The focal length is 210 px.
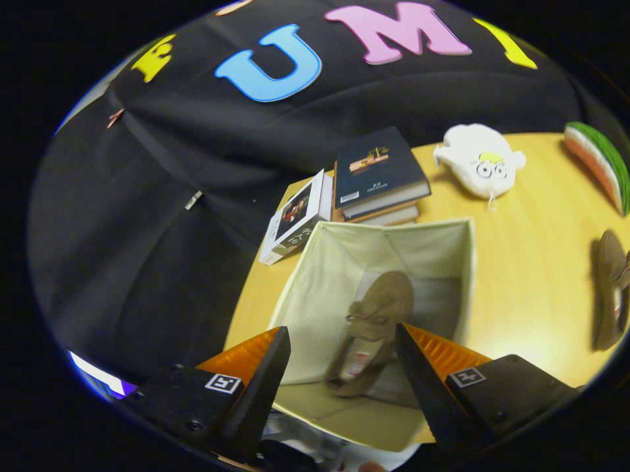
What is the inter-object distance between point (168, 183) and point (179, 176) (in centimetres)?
6.6

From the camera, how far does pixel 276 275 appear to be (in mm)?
589

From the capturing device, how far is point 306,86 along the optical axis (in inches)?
20.14

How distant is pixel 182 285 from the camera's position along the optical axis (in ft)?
2.521

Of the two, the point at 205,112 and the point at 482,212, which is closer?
the point at 482,212

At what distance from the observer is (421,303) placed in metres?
0.308

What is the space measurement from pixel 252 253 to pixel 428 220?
34.78 inches

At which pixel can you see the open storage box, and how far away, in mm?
(310, 288), 280 mm

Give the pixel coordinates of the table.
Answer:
(527,262)

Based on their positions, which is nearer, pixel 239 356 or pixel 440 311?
pixel 239 356

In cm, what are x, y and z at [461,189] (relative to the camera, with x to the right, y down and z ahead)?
(31.1, -12.0, 37.7)

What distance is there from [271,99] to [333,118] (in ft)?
0.732

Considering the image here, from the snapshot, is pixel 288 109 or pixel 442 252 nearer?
pixel 442 252

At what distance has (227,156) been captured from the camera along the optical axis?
0.771m

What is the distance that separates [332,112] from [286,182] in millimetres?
386

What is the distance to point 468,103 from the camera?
0.404 meters

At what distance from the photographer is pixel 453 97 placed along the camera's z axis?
411 mm

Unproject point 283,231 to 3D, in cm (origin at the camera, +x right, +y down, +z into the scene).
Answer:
(-7.9, -1.3, 53.6)

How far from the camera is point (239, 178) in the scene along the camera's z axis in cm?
86.0
